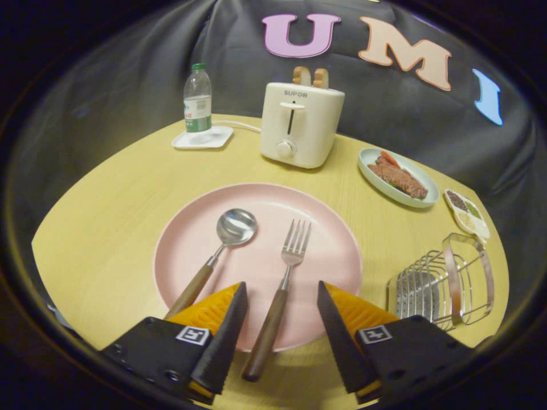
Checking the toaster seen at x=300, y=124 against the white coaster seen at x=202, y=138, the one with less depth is the toaster.
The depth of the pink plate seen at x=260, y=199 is 9.8 in.
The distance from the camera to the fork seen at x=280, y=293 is 5.7 in.
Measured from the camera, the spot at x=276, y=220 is 9.1 in away.
